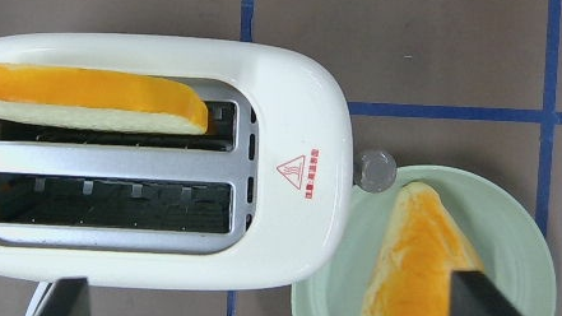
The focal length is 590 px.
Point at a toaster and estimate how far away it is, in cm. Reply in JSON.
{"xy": [237, 205], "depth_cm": 30.3}
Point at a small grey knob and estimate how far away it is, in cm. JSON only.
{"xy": [376, 168], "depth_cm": 32.4}
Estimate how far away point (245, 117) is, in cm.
30.6
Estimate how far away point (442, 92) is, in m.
0.465
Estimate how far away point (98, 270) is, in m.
0.299
